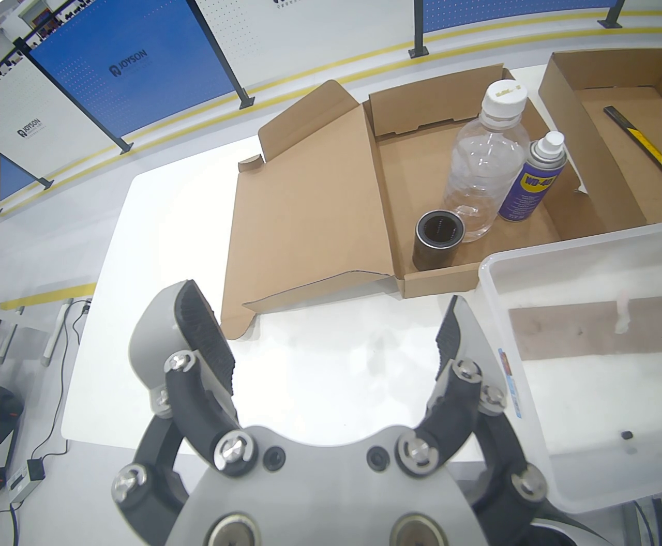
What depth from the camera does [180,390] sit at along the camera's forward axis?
7.6 cm

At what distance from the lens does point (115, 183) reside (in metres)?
2.34

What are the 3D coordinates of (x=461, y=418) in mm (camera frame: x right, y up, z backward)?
(39, -38, -69)

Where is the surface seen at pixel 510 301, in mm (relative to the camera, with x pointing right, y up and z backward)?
(218, -20, -285)

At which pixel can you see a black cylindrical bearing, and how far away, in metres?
(436, 246), 0.259 metres

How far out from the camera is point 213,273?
425mm

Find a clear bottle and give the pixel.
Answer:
(485, 170)

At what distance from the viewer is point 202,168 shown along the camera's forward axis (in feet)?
1.80

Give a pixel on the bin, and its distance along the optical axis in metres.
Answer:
(496,269), 0.230 metres

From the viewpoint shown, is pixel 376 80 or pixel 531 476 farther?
pixel 376 80

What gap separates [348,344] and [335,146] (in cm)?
30.2

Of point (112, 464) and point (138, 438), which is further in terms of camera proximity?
point (112, 464)

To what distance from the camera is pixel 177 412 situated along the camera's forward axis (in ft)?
0.24

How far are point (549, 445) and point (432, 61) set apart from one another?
2.50m

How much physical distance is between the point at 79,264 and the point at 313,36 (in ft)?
8.59

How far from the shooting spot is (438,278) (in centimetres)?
26.3

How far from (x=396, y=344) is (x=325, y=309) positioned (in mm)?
105

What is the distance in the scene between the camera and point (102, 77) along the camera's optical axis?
1954 mm

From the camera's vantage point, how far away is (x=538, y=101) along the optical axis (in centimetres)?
38.2

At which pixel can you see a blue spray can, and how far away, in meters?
(531,181), 0.255 meters

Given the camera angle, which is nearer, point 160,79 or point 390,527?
point 390,527
